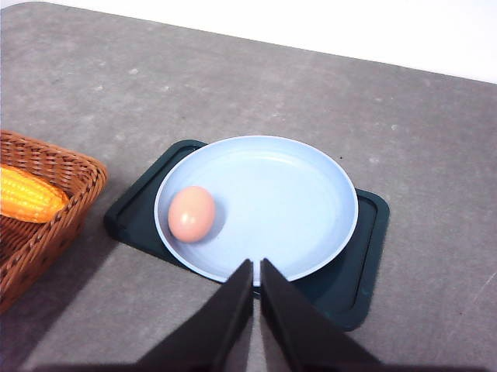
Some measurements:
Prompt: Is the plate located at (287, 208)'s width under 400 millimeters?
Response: Yes.

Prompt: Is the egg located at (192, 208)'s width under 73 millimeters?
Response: Yes.

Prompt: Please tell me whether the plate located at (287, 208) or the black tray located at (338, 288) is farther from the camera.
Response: The plate.

